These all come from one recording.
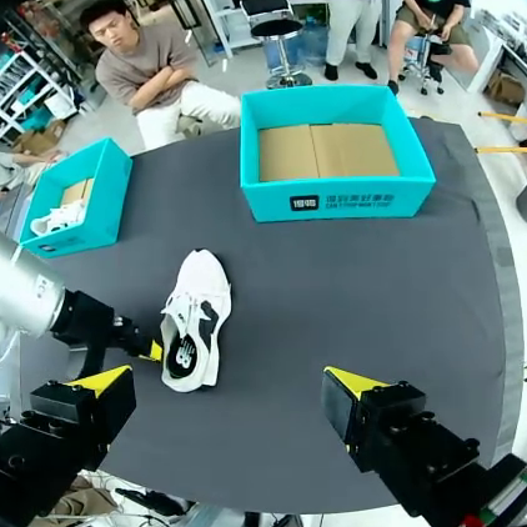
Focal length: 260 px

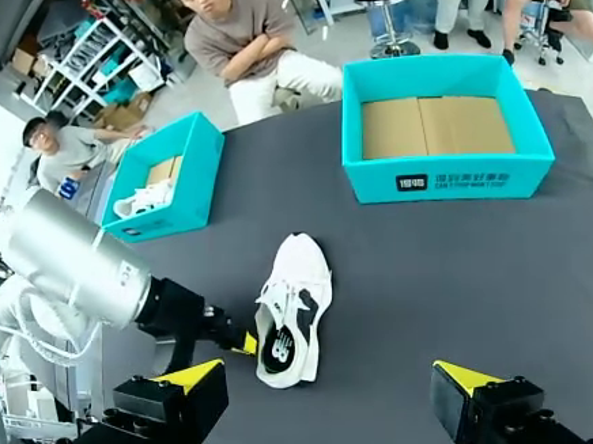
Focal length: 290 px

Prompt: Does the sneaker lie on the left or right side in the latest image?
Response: Left

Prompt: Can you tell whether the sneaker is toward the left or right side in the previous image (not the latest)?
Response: Left

